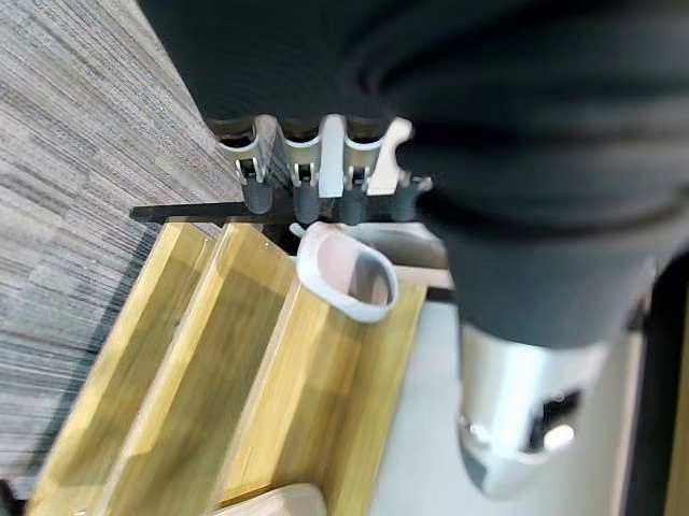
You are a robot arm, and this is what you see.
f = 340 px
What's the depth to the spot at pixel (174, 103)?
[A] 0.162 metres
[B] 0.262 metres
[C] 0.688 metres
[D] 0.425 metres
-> [C]
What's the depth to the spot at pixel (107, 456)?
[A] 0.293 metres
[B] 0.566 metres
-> [B]
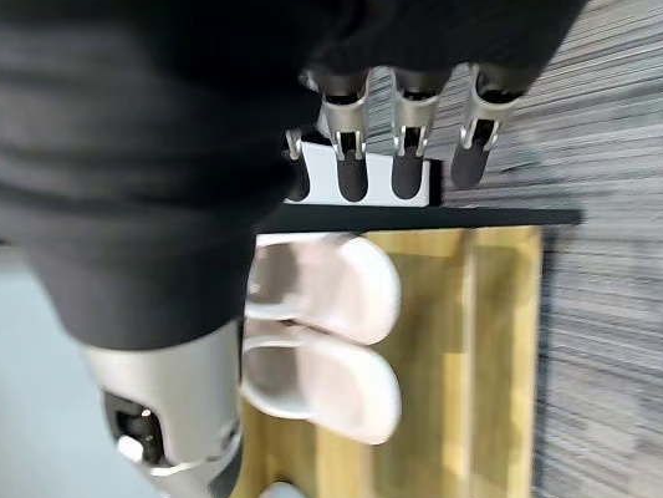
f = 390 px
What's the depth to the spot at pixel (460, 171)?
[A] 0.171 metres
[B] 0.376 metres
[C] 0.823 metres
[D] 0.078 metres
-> [A]
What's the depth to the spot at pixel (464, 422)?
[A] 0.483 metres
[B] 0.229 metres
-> [A]
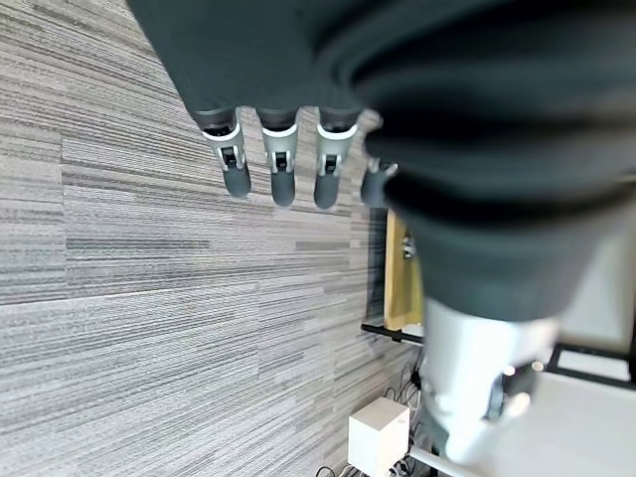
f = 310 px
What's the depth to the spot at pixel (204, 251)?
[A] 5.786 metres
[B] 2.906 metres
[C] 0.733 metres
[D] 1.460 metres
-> [C]
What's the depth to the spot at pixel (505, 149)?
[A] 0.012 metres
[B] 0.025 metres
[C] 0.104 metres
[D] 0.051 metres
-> [D]
